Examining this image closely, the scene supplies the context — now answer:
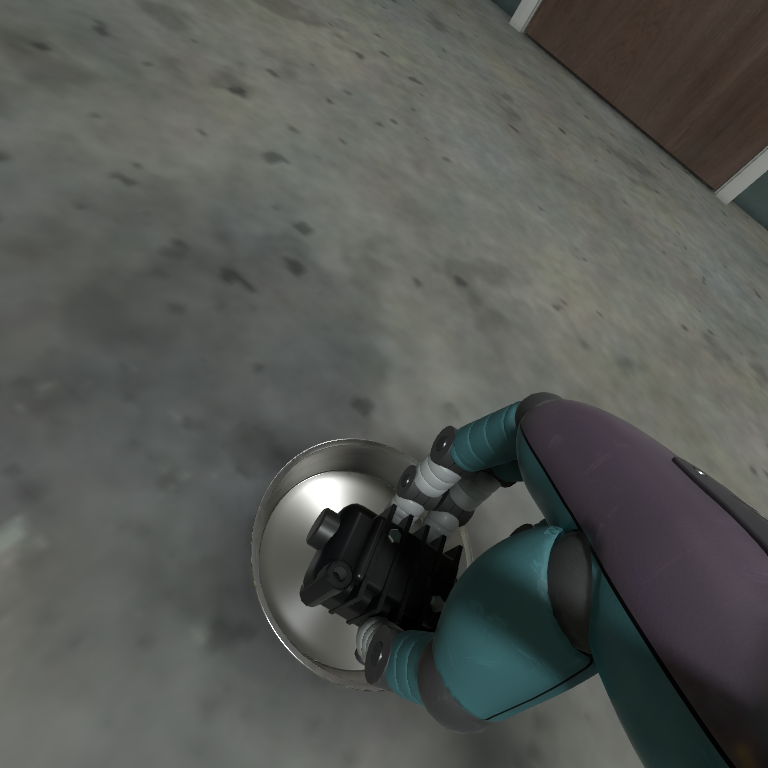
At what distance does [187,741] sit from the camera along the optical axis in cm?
23.3

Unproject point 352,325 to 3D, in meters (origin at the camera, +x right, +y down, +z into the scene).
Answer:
(-0.030, -0.057, 0.448)

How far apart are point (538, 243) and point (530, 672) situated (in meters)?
0.739

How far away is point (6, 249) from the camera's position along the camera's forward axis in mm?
334

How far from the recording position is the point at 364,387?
41.2cm

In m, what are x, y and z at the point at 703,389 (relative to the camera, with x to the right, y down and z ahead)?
(0.492, 0.008, 0.713)

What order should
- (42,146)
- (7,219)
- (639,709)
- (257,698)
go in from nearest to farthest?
(639,709) → (257,698) → (7,219) → (42,146)

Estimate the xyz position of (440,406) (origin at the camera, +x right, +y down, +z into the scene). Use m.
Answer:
(0.054, 0.021, 0.441)

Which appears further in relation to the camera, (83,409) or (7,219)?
(7,219)

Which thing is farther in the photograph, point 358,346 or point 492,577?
point 358,346

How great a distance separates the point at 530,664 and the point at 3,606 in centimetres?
26.5

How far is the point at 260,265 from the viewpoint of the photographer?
1.436 ft

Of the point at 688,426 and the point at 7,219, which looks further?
the point at 688,426

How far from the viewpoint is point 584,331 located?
647 millimetres

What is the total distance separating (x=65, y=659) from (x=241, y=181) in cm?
44.0

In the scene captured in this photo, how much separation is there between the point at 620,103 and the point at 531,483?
193.6 cm

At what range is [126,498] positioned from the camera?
28.0cm

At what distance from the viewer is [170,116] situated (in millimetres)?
501

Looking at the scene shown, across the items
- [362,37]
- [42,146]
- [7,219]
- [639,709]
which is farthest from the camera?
[362,37]

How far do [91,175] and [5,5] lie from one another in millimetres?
260

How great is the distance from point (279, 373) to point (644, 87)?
1.784m

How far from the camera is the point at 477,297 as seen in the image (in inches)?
22.57

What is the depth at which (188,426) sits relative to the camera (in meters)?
0.322
